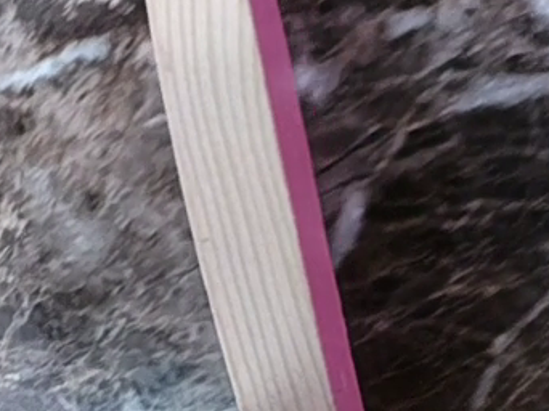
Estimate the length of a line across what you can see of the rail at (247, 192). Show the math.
True size: about 2.1 cm
Edge pixels: (186, 205), (314, 178)
Size in pixels = sqrt((314 - 186)^2 + (205 - 178)^2) = 131 px
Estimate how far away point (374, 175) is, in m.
0.091
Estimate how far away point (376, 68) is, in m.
0.088
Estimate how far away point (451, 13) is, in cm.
8.5
